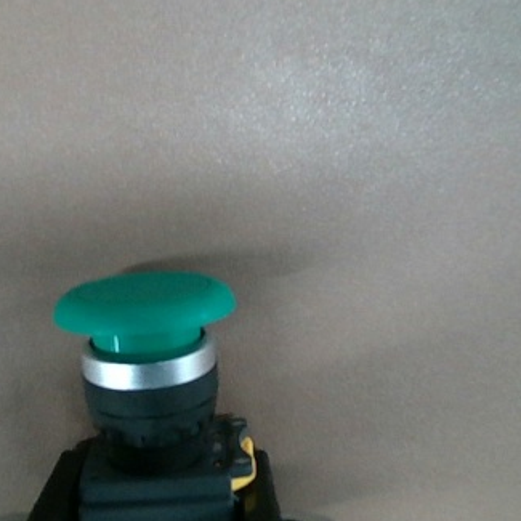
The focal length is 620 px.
Q: How far does the green cap extend at its longest (millimeters)? Number only.
A: 37
